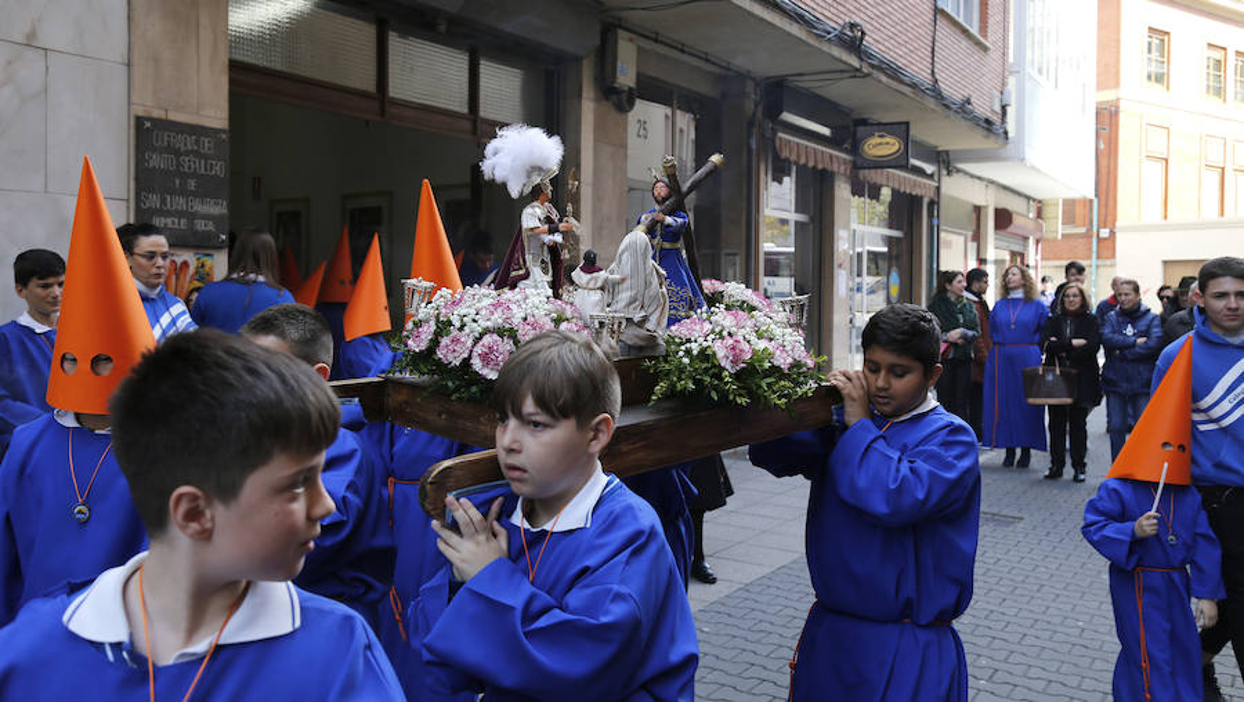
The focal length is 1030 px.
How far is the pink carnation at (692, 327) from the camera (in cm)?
310.1
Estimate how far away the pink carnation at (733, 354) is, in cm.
291.8
